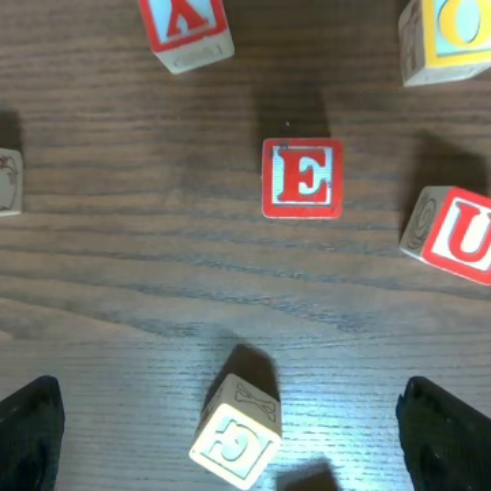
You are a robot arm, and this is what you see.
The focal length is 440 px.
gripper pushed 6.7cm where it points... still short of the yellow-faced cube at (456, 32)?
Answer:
Yes
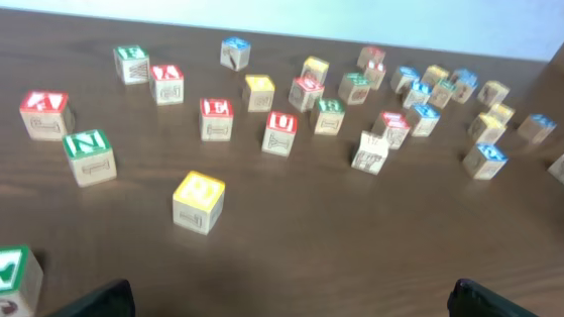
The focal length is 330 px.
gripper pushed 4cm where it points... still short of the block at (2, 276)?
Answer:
Yes
